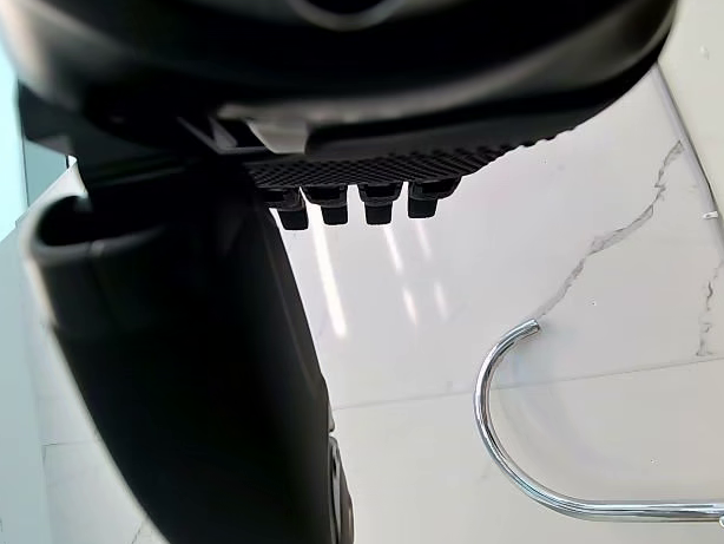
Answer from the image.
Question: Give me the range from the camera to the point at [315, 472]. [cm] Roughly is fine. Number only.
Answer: 7

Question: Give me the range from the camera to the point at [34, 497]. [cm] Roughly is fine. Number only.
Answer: 86

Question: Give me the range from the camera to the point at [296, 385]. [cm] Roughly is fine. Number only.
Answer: 7

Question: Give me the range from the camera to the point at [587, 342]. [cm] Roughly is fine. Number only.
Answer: 46

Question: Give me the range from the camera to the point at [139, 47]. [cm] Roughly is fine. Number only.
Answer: 4

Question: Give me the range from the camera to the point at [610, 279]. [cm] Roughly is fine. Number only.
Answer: 44

